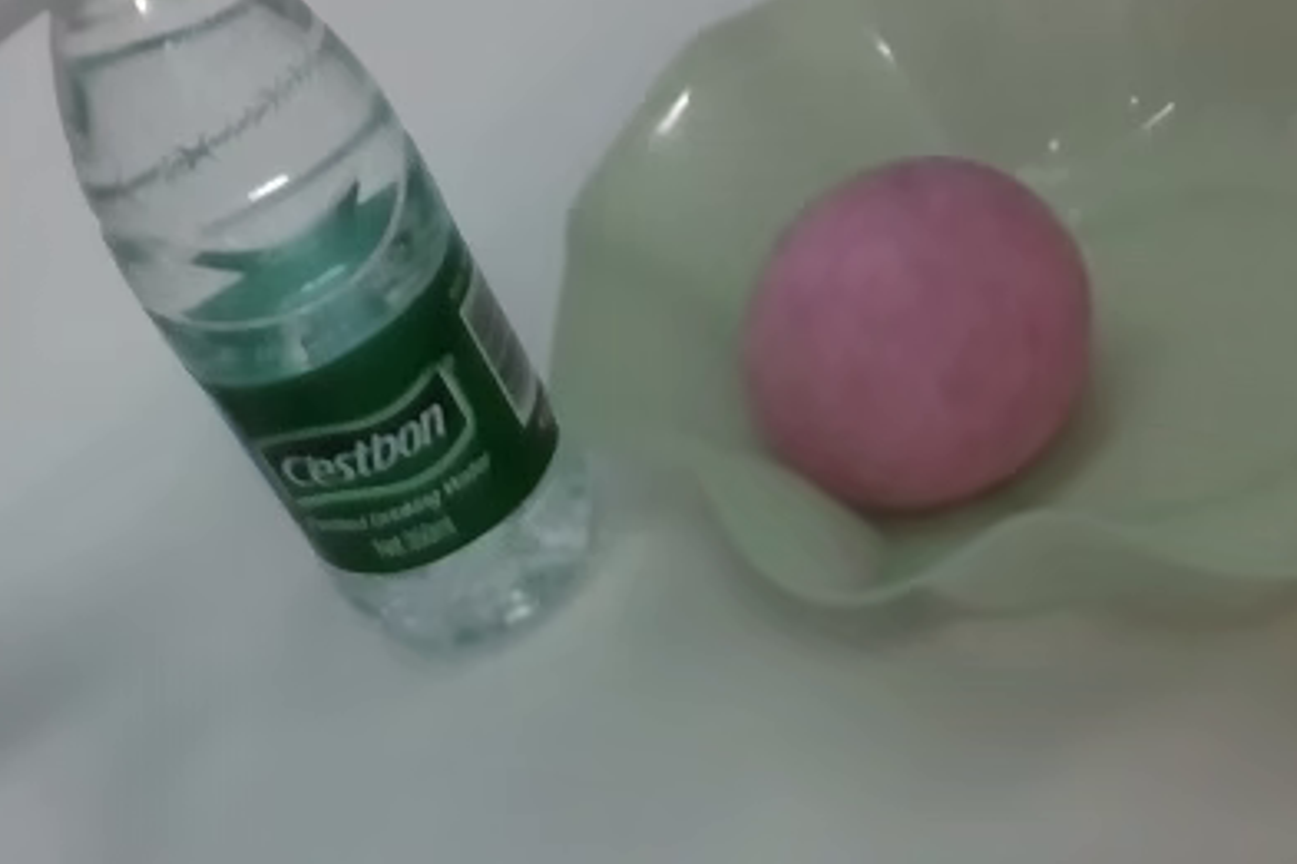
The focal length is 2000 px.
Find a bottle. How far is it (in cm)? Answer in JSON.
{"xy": [292, 249], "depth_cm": 35.2}
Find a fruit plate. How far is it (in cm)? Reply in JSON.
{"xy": [1239, 31], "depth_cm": 41.9}
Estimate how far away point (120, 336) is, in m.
0.58
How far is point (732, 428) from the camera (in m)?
0.38
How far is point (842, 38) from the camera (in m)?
0.44
